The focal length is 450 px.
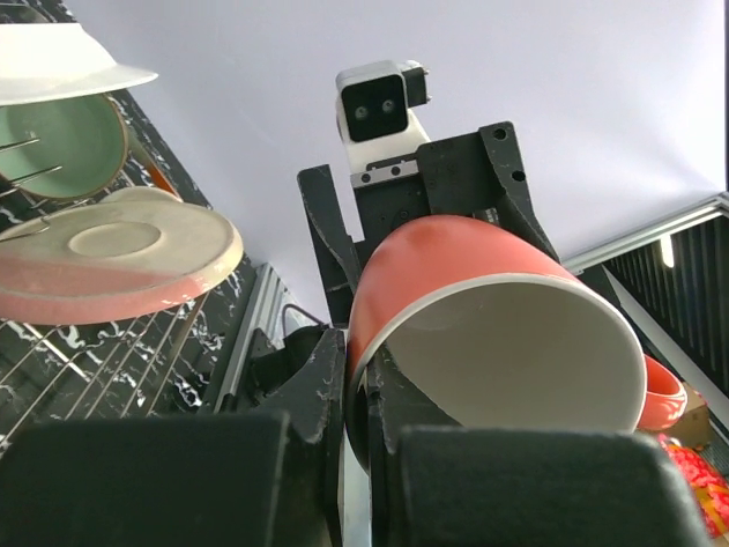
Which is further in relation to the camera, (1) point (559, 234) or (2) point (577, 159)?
(1) point (559, 234)

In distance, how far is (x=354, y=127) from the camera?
0.30 metres

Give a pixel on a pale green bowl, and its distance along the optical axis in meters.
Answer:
(58, 142), 0.422 meters

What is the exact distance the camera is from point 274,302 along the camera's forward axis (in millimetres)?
916

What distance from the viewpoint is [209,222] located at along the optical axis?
0.42 metres

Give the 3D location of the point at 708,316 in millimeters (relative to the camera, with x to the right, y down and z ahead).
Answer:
(2587, 321, 3336)

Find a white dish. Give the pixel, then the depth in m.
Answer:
[64,67], 0.301 m

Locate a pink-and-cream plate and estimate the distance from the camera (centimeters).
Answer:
(110, 258), 34.8 centimeters

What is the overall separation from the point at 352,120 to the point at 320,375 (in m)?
0.23

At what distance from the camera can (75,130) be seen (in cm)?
42.3

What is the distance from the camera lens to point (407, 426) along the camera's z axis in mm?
74

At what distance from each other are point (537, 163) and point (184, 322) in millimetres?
702

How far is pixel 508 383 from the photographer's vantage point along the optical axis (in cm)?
17.1

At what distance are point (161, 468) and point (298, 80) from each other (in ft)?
2.76

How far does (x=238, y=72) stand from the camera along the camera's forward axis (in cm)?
77.6

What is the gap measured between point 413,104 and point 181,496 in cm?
29.7

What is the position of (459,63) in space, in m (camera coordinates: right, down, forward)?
(0.163, -0.363, 0.777)

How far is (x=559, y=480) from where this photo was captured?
0.03 meters

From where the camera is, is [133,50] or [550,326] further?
[133,50]

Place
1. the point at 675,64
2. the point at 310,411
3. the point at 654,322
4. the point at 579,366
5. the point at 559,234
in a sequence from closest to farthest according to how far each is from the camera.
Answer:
the point at 310,411 → the point at 579,366 → the point at 675,64 → the point at 559,234 → the point at 654,322
